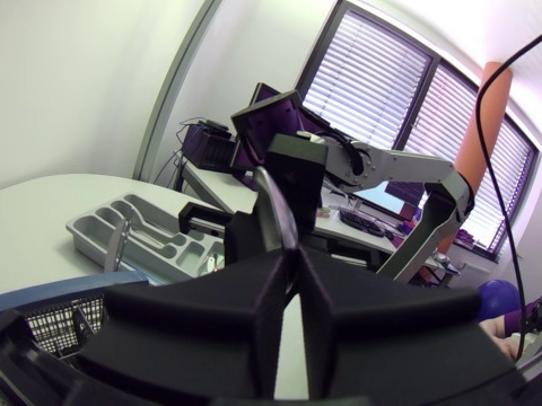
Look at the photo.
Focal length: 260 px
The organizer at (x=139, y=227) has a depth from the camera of 62cm.
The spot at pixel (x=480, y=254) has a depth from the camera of 240cm.
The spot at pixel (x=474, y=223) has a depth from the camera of 241cm.
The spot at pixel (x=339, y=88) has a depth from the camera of 221cm.
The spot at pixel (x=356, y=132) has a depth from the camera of 234cm.
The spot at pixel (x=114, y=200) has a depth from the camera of 58cm.
